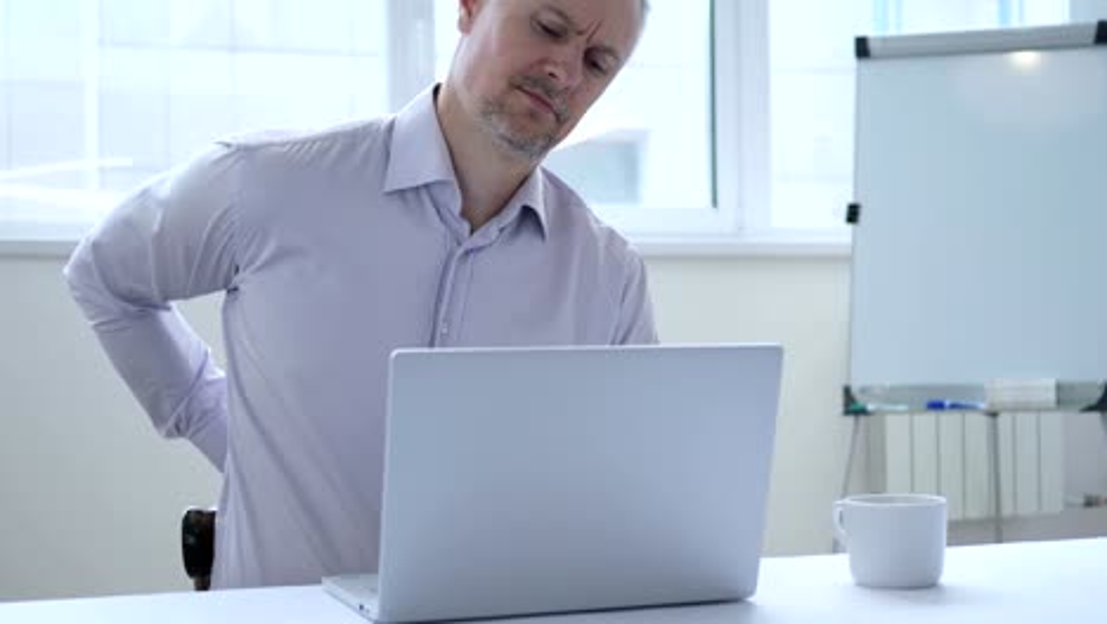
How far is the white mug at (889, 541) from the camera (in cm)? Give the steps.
Opposite edges: (832, 526), (947, 526)
True size ≈ 11.1 cm
Size in pixels = 947 - 832 = 115 px
Focal length ≈ 2380 px
Distance from the camera = focal length · true size / size in pixels = 2380 · 11.1 / 115 = 229.7 cm
